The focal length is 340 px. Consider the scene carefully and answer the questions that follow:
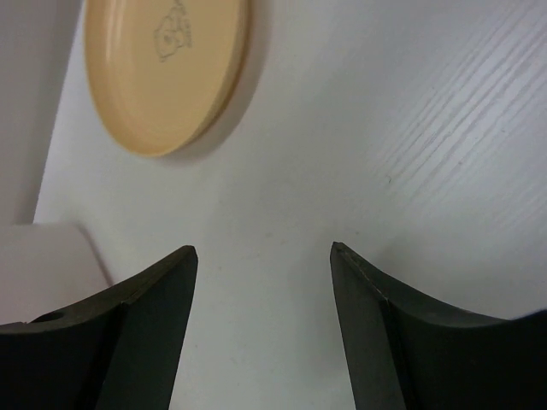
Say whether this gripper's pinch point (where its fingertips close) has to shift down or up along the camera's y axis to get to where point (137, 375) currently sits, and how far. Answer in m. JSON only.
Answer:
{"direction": "down", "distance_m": 0.023}

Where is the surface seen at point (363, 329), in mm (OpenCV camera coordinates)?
(25, 34, 93)

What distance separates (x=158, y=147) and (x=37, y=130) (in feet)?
0.96

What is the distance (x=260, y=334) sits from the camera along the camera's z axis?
250mm

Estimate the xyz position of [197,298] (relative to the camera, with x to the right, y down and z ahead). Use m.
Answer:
(-0.067, 0.078, 0.287)

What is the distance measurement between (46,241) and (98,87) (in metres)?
0.18

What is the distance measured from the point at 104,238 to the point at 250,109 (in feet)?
0.82

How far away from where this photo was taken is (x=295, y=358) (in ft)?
0.77

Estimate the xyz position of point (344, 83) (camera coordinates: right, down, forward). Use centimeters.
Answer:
(3.9, -7.0, 19.0)

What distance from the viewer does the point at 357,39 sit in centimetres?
18.2

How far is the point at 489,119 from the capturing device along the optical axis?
5.95 inches

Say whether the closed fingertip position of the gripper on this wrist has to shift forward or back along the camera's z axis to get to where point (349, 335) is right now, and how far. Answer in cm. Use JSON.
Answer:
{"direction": "back", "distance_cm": 3.6}

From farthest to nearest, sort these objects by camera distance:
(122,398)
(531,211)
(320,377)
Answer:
(320,377) > (531,211) > (122,398)

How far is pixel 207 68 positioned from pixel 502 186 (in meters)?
0.20

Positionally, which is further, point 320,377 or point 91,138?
point 91,138

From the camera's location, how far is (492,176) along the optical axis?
0.501ft

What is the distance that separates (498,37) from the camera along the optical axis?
0.15 meters

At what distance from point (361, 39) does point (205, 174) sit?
147mm

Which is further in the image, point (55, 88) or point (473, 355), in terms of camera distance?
point (55, 88)

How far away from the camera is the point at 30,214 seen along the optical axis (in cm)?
52.1

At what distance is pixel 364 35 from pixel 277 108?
0.07 metres

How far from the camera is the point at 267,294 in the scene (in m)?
0.24

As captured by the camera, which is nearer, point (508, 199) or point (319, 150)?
point (508, 199)

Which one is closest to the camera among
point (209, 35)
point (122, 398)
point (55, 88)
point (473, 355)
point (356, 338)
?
point (473, 355)

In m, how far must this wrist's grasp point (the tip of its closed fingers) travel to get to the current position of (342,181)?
0.07

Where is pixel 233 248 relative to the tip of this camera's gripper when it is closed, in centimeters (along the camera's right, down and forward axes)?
(-2.6, 1.2, 10.5)

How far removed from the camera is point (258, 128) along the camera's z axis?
23.0cm
